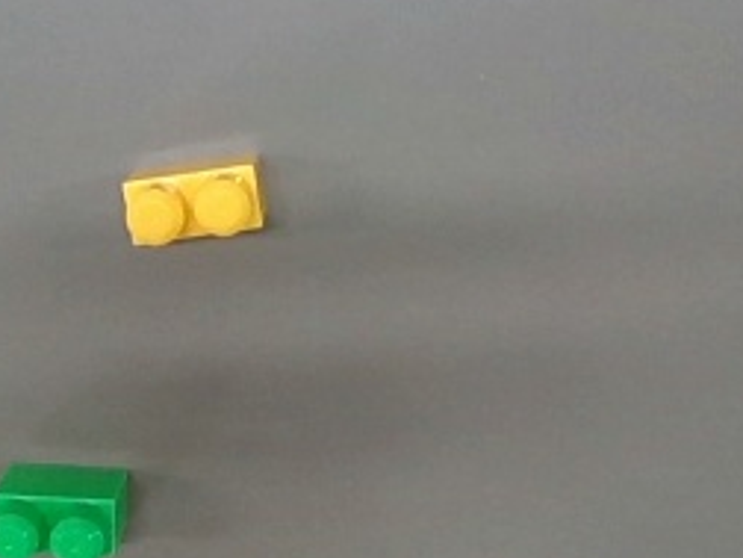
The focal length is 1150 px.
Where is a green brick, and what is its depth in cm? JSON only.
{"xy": [66, 509], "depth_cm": 56.1}
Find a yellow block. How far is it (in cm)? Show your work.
Position in the image: (216, 199)
Edge pixels: (124, 214), (265, 194)
Span in pixels = √((265 - 124)² + (214 - 194)²) = 142 px
True span ≈ 6.5 cm
Distance = focal length × true span / span in pixels = 1150 × 6.5 / 142 = 52.6 cm
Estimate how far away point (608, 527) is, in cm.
61.3
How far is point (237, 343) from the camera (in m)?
0.59
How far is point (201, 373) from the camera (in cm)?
58.9
